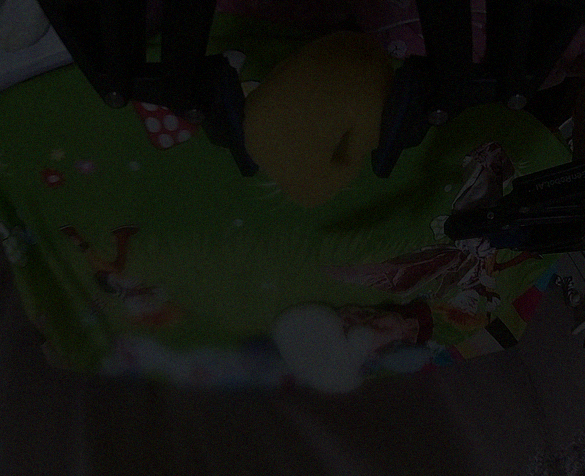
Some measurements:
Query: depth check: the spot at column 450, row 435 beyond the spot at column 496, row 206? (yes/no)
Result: Yes
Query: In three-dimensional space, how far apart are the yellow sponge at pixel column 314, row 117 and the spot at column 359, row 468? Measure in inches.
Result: Roughly 24.6 inches
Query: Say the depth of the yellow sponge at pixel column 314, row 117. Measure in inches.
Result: Roughly 3.5 inches
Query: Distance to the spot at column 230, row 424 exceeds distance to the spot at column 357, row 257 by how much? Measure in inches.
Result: Roughly 5.5 inches
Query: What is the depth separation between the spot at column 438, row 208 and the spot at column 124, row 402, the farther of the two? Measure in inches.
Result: Roughly 6.4 inches
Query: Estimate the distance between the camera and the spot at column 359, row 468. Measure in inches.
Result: Roughly 16.6 inches
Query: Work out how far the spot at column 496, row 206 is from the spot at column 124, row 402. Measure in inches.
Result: Roughly 27.9 inches
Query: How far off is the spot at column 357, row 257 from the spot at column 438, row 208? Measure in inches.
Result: Roughly 4.8 inches
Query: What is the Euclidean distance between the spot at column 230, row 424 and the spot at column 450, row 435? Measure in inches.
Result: Roughly 20.6 inches
